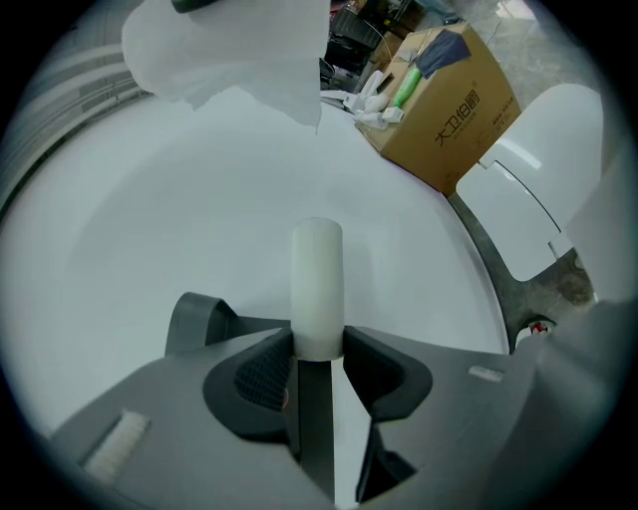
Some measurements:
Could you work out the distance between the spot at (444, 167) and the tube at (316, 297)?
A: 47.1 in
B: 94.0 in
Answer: A
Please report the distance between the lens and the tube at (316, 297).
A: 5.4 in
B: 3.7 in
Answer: B
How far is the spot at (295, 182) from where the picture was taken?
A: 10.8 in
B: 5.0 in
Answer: A
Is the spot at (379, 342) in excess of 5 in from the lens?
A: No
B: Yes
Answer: A
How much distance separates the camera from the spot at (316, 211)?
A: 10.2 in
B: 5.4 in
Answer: A
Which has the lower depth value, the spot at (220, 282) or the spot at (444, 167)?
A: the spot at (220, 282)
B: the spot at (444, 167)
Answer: A
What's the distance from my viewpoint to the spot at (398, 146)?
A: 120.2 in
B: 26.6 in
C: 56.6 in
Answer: B
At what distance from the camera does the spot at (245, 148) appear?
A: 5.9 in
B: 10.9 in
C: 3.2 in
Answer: B
